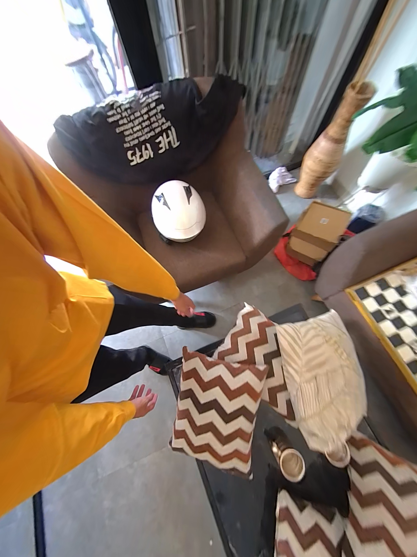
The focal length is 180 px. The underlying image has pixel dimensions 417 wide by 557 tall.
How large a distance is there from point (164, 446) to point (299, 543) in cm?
78.0

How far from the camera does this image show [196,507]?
0.973 metres

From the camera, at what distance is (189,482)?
3.321ft

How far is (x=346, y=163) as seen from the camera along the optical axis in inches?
57.67

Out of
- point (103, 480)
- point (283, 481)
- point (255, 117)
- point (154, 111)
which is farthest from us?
point (255, 117)

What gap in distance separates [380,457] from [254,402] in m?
0.428

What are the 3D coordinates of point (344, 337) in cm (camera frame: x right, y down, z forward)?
(47.3, 20.5, 64.2)

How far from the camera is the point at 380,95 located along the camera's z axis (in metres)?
1.072

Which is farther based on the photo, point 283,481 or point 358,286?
point 358,286

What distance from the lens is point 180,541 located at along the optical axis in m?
0.936

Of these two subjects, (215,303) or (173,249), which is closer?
(173,249)

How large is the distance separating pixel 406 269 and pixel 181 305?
1.063 m

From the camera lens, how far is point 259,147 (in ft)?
5.004

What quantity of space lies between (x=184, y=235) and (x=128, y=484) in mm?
1397

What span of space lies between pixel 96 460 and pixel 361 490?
49.88 inches

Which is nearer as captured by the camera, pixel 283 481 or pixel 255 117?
pixel 283 481

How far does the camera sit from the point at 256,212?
878 millimetres

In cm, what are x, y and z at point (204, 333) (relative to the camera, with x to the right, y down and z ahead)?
(-3.1, 38.8, 129.5)

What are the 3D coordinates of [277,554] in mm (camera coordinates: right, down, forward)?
(191, 768, 513)

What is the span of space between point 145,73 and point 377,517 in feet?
6.555

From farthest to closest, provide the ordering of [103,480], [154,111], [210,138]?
[103,480] > [210,138] > [154,111]

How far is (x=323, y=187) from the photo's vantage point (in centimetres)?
167.2

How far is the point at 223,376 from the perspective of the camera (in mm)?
575
